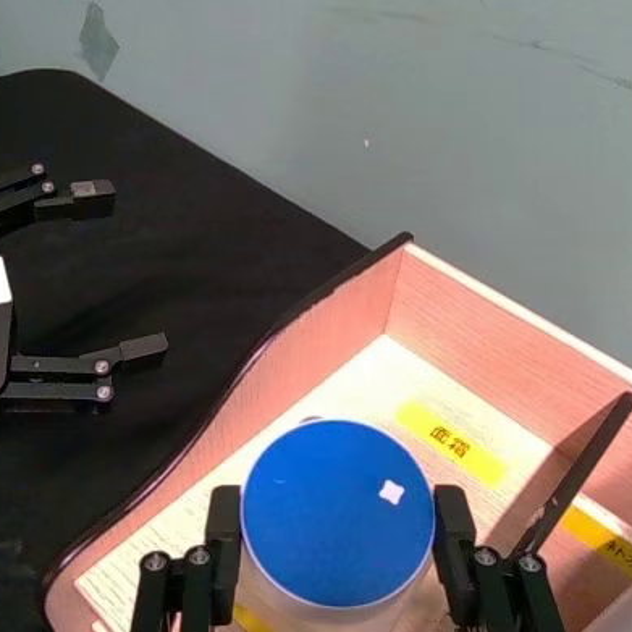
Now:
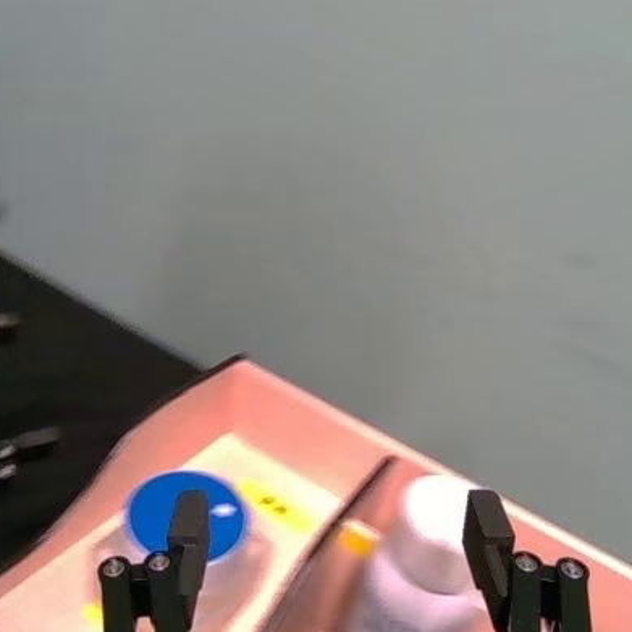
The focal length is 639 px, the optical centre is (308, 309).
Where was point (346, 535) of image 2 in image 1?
[571, 517]
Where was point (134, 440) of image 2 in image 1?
[264, 359]
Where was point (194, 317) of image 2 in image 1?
[337, 171]
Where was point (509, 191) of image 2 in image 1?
out of view
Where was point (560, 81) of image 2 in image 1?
out of view
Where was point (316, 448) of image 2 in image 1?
[512, 369]
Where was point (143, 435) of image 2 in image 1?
[275, 352]
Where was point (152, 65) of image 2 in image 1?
out of view
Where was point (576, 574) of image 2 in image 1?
on the gripper
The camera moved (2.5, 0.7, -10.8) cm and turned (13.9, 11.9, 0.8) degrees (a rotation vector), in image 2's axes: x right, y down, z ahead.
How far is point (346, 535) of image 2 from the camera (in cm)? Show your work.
Match in image 1: (571, 517)
Lens distortion: small
Without the rotation = (571, 517) rotated by (-13.9, -11.9, -0.8) degrees = (450, 683)
Disparity in y = 683 - 535 = 148 px
Pixels from centre = 683 - 309 = 374 px
Depth = (focal length * move down - pixels from centre * move ahead) / disparity = (639 * 0.7 - 374 * (-10.8)) / 148 = (447.3 - (-4039.2)) / 148 = 4486.5 / 148 = 30.3 cm
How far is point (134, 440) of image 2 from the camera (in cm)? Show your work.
Match in image 1: (264, 359)
Lens distortion: small
Without the rotation = (264, 359) rotated by (-13.9, -11.9, -0.8) degrees = (122, 529)
Disparity in y = 529 - 440 = 89 px
Pixels from centre = 529 - 309 = 220 px
Depth = (focal length * move down - pixels from centre * move ahead) / disparity = (639 * 0.7 - 220 * (-10.8)) / 89 = (447.3 - (-2376)) / 89 = 2823.3 / 89 = 31.7 cm
